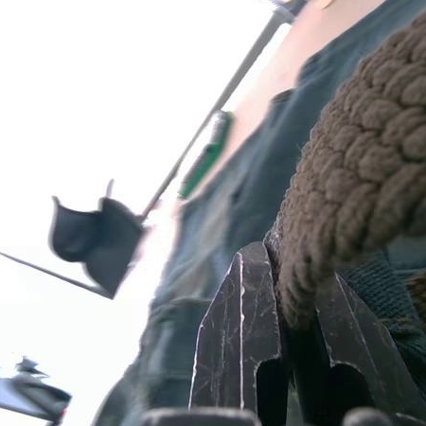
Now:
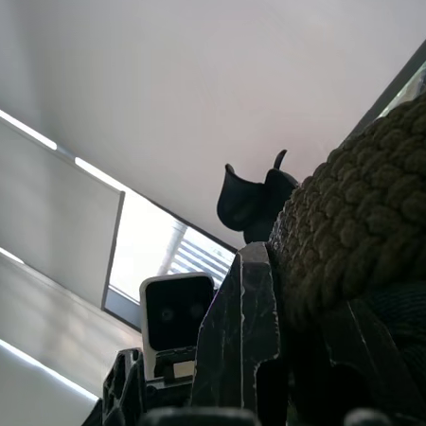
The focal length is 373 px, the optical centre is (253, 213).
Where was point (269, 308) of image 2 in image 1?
on the gripper
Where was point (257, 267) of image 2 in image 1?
on the gripper
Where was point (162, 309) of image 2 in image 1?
out of view
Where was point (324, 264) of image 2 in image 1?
on the gripper
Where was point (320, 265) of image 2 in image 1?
on the gripper
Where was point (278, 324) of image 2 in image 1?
on the gripper
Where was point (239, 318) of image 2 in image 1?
on the gripper
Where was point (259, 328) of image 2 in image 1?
on the gripper
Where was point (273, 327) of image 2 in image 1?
on the gripper
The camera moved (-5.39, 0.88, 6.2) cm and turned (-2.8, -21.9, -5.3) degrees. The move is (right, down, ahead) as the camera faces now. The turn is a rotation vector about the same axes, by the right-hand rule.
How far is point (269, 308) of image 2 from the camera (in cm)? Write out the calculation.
Same point in image 1: it moves with the camera, so can't triangulate
Depth by eye: about 6.4 cm
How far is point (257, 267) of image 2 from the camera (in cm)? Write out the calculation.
Same point in image 1: it moves with the camera, so can't triangulate
Depth by eye: about 7.3 cm
